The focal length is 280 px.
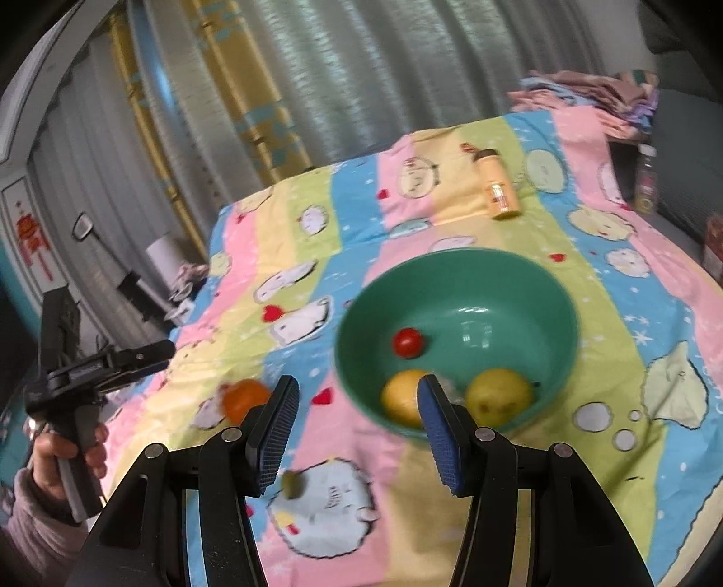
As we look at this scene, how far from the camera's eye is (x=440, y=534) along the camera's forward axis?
0.136 meters

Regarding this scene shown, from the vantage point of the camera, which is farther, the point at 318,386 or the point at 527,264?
the point at 318,386

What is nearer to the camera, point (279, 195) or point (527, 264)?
point (527, 264)

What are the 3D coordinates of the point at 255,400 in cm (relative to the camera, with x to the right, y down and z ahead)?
(-11.7, 10.3, 28.7)

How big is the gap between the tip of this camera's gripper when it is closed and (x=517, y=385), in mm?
124

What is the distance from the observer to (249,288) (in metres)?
0.682

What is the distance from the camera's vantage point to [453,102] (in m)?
0.791

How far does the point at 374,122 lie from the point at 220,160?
0.687 metres

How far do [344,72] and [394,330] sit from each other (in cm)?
102.0

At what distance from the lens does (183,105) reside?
79.8cm

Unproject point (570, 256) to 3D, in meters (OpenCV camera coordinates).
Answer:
(0.319, -0.080, 0.327)

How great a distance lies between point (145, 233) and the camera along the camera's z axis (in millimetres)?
1222

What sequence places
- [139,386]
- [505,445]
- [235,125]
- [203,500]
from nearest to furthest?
[203,500]
[505,445]
[139,386]
[235,125]

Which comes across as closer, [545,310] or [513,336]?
[545,310]

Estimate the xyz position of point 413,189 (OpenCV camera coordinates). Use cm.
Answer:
(12.0, -26.2, 56.4)

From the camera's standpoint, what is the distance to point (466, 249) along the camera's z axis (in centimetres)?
27.8

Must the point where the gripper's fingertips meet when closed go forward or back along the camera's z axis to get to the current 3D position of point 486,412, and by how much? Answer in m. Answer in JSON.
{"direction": "forward", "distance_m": 0.044}

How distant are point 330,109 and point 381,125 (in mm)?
207

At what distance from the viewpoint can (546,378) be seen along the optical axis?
202 mm

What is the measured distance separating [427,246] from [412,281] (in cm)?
21.4

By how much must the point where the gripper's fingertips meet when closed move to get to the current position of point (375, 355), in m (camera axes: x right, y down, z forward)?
(0.015, 0.010, 0.153)

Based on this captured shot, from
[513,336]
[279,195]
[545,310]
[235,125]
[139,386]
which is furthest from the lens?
[235,125]

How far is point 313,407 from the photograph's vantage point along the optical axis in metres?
0.296

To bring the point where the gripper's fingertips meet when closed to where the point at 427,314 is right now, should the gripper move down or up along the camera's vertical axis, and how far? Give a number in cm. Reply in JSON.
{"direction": "up", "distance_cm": 3.0}

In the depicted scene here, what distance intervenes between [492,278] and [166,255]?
139.4cm

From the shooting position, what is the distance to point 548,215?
440 millimetres

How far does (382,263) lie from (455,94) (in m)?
0.834
